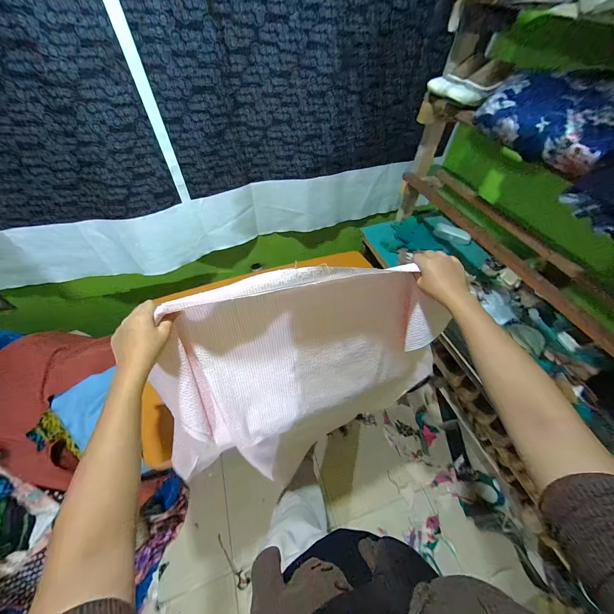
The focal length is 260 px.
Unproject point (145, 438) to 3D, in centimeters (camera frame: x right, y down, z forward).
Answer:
(-33.8, 27.6, 54.1)

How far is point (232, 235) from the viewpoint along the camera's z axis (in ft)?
3.39

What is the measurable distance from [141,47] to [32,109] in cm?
27.5

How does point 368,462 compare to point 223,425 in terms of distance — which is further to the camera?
point 368,462

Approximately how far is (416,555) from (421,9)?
1.20 meters

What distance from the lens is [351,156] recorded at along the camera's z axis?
37.31 inches

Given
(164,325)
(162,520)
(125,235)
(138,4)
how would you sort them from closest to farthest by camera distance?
(164,325) → (138,4) → (125,235) → (162,520)

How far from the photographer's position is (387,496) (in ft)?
3.50

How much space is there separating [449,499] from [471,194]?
1.19m

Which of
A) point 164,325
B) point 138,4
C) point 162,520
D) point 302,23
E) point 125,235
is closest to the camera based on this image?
point 164,325

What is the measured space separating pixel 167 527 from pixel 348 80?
64.78 inches

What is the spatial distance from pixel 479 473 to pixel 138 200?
1.62 meters

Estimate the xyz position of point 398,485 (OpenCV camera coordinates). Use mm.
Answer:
(385, 751, 1084)

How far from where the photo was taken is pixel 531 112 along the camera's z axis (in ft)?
1.80

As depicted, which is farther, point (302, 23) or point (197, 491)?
point (197, 491)

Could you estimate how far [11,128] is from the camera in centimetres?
59.5

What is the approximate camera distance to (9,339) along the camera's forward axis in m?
0.88

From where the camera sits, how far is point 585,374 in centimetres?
78.1

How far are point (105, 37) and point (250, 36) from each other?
318mm

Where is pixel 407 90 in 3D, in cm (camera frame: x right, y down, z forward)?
(32.7, -70.6, 84.4)

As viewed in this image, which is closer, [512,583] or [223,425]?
[223,425]

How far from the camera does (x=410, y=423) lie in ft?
4.01

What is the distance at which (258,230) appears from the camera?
1074 millimetres
